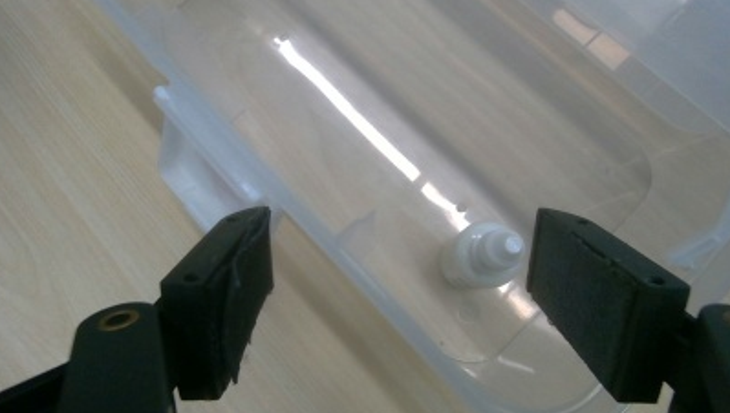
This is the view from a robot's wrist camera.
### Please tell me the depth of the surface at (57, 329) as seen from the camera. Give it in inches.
Roughly 9.0 inches

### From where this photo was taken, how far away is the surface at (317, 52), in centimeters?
Roughly 26.2 centimeters

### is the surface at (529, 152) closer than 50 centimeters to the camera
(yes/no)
Yes

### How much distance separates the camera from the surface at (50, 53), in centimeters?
Roughly 26.8 centimeters

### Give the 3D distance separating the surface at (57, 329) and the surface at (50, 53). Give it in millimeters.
Roughly 184 millimeters

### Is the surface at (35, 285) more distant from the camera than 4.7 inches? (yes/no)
Yes

